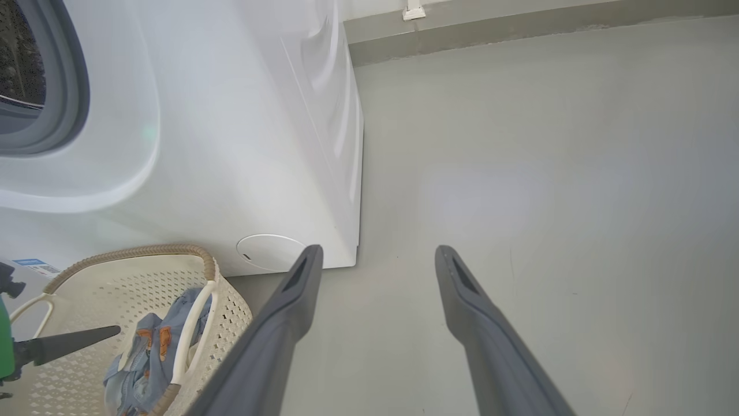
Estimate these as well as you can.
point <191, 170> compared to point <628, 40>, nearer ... point <191, 170>
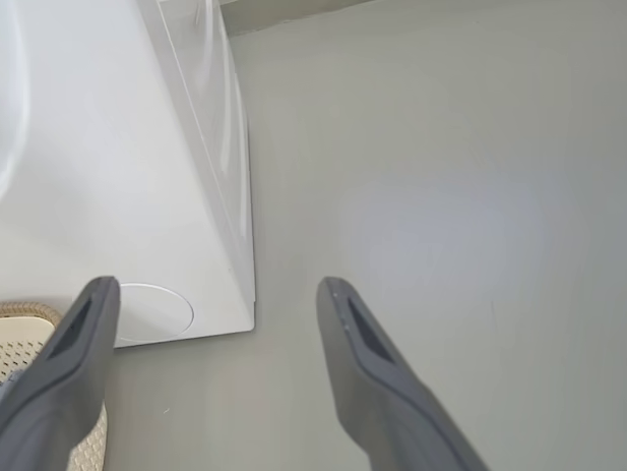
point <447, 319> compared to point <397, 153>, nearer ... point <447, 319>
